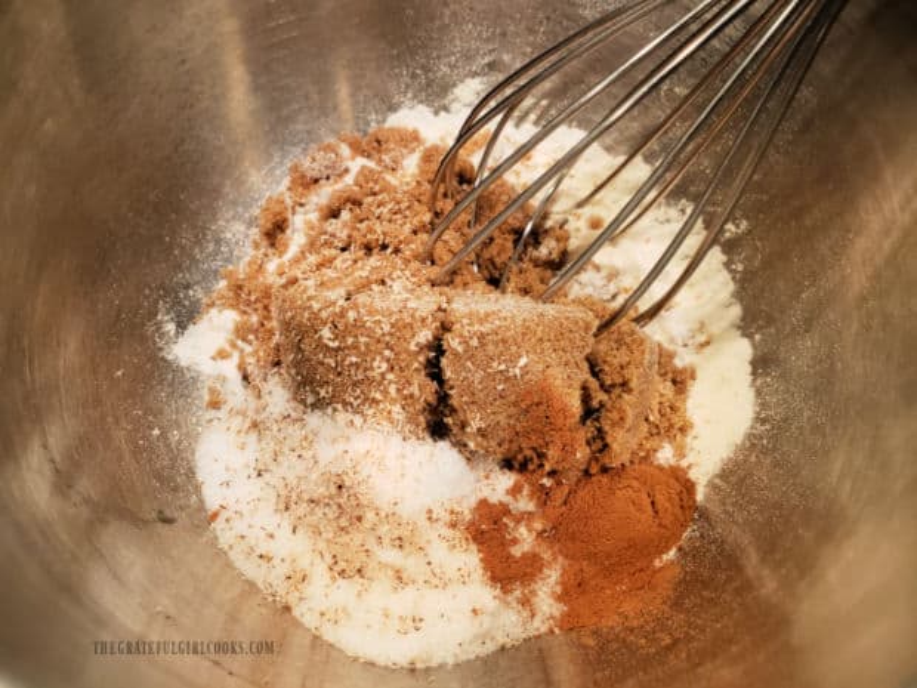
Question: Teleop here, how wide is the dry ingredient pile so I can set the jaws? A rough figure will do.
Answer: Approx. 13 cm

